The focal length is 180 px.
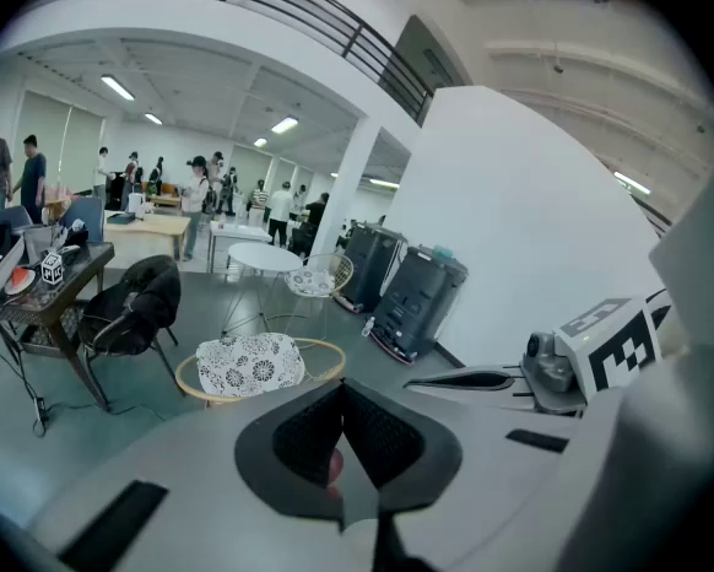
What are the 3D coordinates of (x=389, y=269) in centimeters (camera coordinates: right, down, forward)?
(39.5, -20.0, 223.1)

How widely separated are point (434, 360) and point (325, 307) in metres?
1.383

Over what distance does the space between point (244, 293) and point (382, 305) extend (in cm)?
146.5

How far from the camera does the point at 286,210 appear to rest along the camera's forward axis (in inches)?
144.23

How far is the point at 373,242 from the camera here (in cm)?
194.2

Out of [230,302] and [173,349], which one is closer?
[173,349]

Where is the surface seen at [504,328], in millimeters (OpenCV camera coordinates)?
(1526, 432, 1631)

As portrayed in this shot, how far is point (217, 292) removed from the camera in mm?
1606

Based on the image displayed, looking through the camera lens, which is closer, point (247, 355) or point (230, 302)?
point (247, 355)

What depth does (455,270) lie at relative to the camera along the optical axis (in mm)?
1506

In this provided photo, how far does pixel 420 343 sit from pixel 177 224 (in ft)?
9.778

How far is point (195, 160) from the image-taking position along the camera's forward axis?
5.679 feet

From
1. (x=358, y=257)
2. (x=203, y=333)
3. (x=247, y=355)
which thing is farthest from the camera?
(x=358, y=257)

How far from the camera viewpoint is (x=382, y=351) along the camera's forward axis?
1.772 metres

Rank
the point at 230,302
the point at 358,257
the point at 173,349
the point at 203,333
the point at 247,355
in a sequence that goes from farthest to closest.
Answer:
the point at 358,257
the point at 230,302
the point at 203,333
the point at 173,349
the point at 247,355

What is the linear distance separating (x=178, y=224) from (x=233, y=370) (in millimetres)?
2194

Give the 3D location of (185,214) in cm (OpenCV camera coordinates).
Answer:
(-247.6, -106.1, 197.0)

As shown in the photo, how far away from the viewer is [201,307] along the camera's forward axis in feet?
4.353

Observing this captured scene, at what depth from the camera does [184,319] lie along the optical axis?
112.4cm

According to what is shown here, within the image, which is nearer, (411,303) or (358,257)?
(411,303)

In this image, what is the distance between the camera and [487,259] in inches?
68.67

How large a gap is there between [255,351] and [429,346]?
1788mm

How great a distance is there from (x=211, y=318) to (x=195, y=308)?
202 mm
